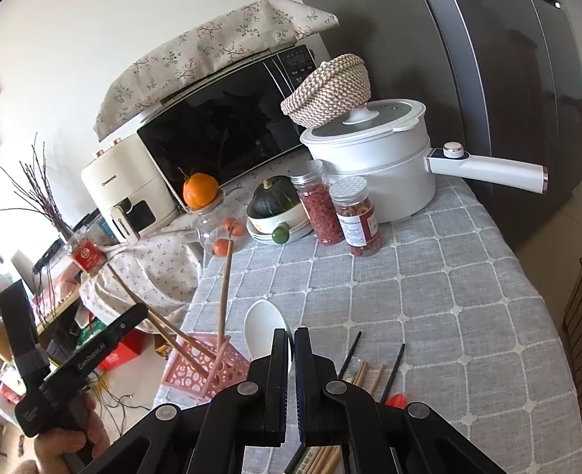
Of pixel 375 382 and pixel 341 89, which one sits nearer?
pixel 375 382

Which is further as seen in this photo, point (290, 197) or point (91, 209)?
point (91, 209)

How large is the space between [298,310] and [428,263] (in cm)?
20.9

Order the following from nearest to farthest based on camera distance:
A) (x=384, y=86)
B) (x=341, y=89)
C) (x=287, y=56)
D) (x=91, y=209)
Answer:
(x=341, y=89)
(x=287, y=56)
(x=384, y=86)
(x=91, y=209)

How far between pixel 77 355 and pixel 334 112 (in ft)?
1.477

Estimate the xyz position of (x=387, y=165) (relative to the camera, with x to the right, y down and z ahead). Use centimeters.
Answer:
(14.7, -11.2, 37.9)

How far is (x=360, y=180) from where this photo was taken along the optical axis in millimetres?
376

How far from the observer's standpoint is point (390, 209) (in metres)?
0.425

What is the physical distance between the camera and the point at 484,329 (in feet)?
0.773

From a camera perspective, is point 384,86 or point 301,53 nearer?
point 301,53

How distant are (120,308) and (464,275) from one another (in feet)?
2.891

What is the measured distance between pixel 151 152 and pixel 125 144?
5.29 inches

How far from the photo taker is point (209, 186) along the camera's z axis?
52.9cm

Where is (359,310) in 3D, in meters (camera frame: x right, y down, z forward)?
(0.094, 0.099, 0.344)

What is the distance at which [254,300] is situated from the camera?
446mm

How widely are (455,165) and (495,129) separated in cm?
17.6

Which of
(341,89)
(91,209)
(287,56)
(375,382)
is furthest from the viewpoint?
(91,209)

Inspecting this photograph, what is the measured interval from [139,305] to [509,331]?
1.362 feet

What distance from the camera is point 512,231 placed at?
526mm

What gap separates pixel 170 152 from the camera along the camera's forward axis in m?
0.560

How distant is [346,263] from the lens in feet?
1.401

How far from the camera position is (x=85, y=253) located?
2.160 feet

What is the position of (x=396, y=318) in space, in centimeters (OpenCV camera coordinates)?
(13.7, 10.2, 30.9)
